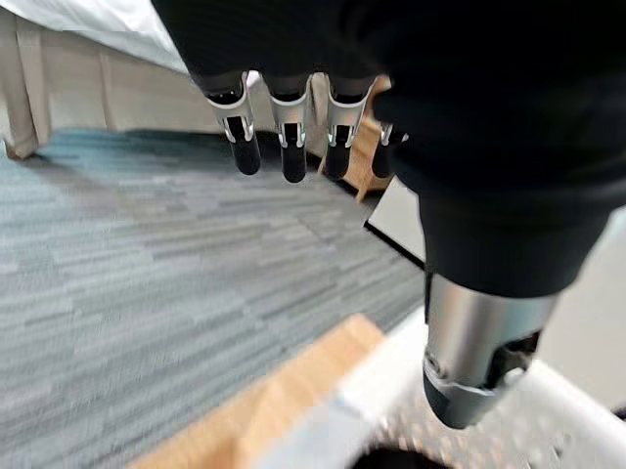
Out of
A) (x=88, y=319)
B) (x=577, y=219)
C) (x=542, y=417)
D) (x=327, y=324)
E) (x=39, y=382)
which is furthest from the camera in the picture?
(x=327, y=324)

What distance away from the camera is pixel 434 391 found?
4.36 inches

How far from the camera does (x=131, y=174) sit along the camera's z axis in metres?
1.16

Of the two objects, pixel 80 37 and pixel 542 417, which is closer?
pixel 542 417

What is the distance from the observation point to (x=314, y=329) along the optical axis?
870mm

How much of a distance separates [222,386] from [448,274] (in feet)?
2.18

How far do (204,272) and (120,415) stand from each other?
16.95 inches

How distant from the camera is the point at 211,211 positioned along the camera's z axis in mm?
1169

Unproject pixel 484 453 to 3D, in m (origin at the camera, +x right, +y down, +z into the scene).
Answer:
(0.092, 0.113, 0.167)

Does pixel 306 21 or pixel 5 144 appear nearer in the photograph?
pixel 306 21

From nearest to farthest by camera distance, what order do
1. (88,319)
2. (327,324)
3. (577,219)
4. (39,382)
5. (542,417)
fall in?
(577,219)
(542,417)
(39,382)
(88,319)
(327,324)

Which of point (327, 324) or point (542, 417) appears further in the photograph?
point (327, 324)

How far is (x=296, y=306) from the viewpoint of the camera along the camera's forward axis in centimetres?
92.0

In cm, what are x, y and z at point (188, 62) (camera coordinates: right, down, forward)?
(-3.5, -5.0, 8.1)

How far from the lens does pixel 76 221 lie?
0.87 metres

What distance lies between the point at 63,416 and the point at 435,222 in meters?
0.68

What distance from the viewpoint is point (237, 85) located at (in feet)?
0.34

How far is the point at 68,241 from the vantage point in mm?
799

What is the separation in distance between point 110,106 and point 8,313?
79.2 centimetres

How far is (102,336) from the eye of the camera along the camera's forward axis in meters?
0.63

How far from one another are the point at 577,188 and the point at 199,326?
2.585 ft

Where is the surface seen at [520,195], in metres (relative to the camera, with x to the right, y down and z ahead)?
(0.040, -0.011, 0.060)

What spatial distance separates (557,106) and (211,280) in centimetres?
90.0
